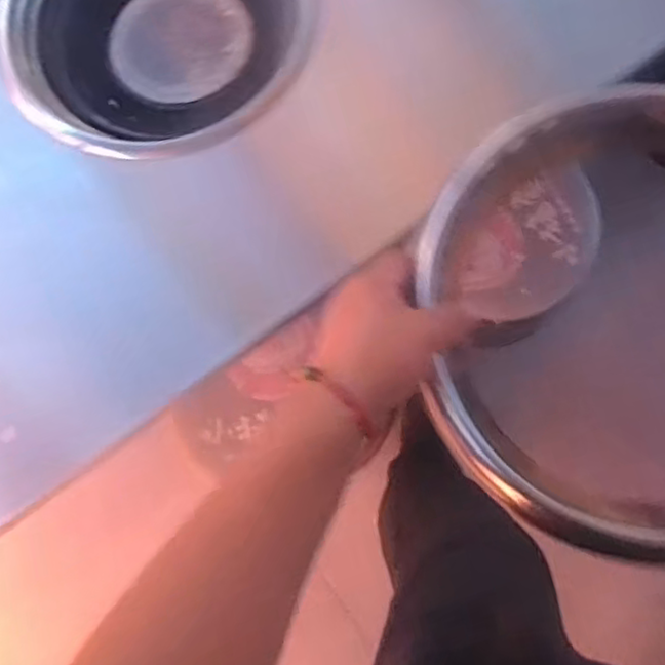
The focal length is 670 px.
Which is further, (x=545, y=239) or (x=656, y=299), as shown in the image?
(x=656, y=299)

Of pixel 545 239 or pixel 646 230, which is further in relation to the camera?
pixel 646 230

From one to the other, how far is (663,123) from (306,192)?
2047mm

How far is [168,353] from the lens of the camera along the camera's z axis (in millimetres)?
2756

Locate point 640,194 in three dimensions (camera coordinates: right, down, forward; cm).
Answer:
(55.3, -24.8, 111.4)

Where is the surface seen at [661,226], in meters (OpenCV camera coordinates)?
(0.593, -0.192, 1.121)

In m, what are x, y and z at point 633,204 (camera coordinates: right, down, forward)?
(0.547, -0.233, 1.134)

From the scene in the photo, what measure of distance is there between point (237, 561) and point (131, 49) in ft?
2.34

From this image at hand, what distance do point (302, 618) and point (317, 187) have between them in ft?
4.74

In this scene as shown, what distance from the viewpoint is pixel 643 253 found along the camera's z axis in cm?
116.0

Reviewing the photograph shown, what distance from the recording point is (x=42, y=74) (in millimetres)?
853

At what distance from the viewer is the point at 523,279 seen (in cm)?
104.2

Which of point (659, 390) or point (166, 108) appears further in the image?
point (659, 390)

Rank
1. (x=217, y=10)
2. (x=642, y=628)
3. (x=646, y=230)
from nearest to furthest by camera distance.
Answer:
(x=217, y=10) → (x=646, y=230) → (x=642, y=628)

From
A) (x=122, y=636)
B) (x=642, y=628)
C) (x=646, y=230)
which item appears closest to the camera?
(x=122, y=636)

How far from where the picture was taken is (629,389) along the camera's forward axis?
1.20 metres

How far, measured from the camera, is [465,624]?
0.56 m

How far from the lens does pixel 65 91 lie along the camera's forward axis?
0.87m

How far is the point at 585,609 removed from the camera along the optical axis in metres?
1.31

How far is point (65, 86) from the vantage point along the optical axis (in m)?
0.87

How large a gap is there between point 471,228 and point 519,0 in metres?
0.37

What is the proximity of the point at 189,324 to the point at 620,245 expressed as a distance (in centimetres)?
190.2

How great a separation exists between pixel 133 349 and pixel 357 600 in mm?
1586
